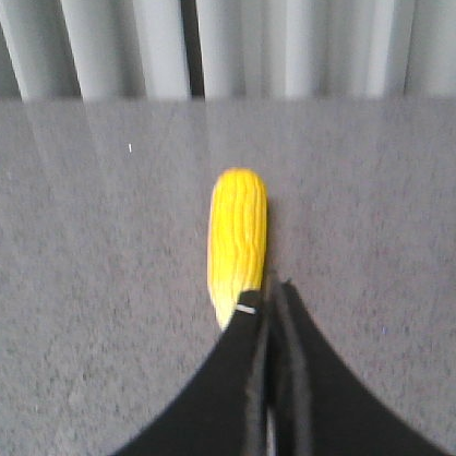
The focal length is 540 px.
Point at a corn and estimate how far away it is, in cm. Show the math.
Location: (238, 202)
Edge pixels: (208, 248), (264, 249)
Size in pixels = sqrt((264 - 208)^2 + (249 - 248)^2) = 56 px
Physical size ≈ 4.5 cm
Distance = focal length * physical size / size in pixels = 540 * 4.5 / 56 = 43.4 cm
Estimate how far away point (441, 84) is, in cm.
75.2
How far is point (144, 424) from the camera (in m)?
0.35
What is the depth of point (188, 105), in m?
0.73
